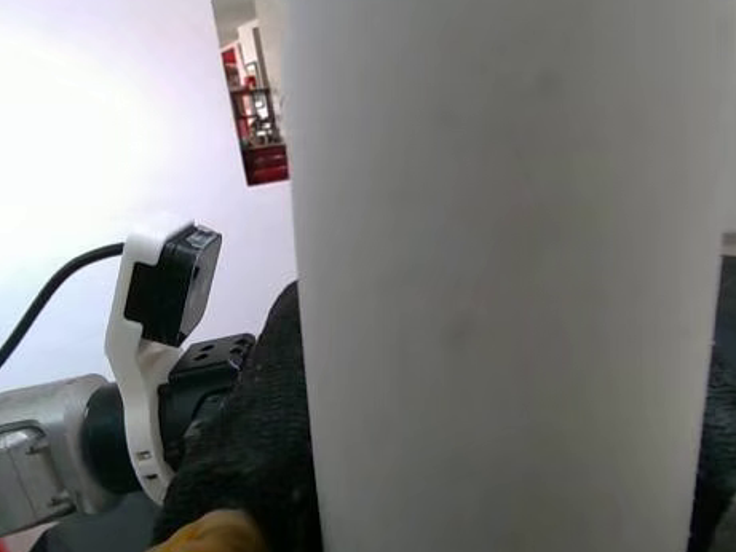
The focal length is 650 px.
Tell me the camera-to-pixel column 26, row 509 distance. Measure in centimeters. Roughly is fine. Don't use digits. twenty-seven centimetres
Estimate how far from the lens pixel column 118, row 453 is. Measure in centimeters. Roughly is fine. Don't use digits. twenty-six centimetres
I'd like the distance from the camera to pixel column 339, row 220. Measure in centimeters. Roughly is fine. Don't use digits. six centimetres
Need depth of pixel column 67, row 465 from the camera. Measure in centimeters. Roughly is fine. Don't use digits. twenty-seven centimetres
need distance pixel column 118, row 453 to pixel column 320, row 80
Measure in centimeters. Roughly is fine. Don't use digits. twenty-four centimetres
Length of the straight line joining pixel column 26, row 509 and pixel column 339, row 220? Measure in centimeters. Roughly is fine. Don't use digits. twenty-seven centimetres
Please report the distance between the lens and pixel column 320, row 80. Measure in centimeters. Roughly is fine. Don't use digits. six centimetres
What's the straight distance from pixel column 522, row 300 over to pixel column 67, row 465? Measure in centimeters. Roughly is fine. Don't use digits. twenty-six centimetres
